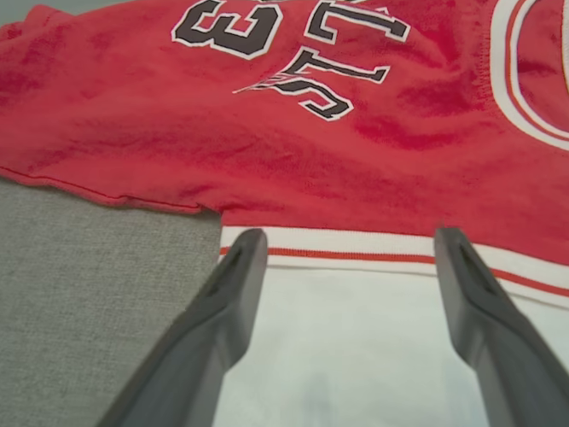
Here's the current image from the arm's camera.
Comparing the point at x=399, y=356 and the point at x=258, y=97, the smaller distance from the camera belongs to the point at x=399, y=356.
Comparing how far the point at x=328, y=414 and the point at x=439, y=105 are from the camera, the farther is the point at x=439, y=105.
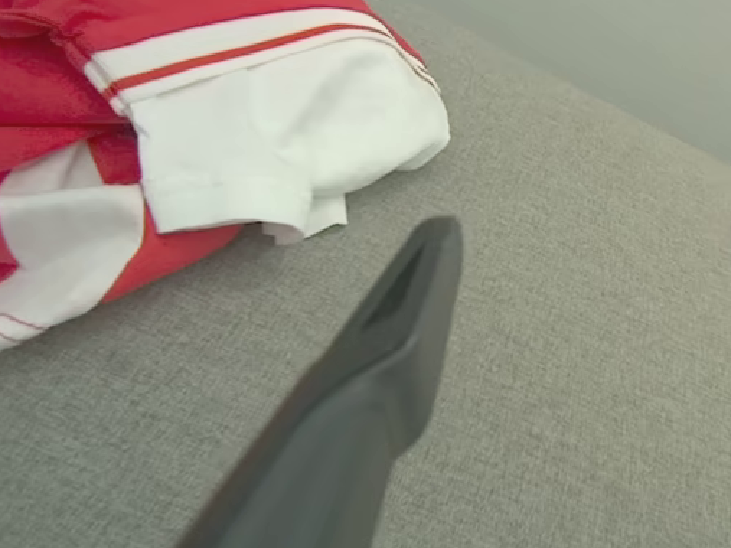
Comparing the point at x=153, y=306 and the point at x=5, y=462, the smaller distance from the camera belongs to the point at x=5, y=462.
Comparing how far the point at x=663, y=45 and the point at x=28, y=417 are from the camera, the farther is the point at x=663, y=45.
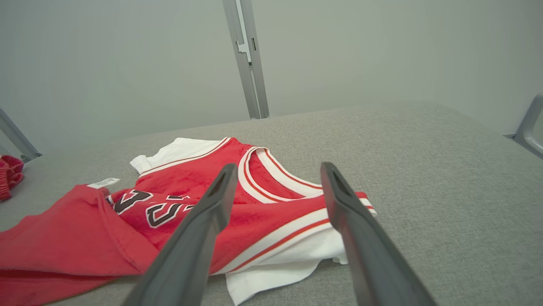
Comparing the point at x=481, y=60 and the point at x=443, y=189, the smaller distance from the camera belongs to the point at x=443, y=189.
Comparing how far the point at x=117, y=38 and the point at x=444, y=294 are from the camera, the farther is the point at x=117, y=38.
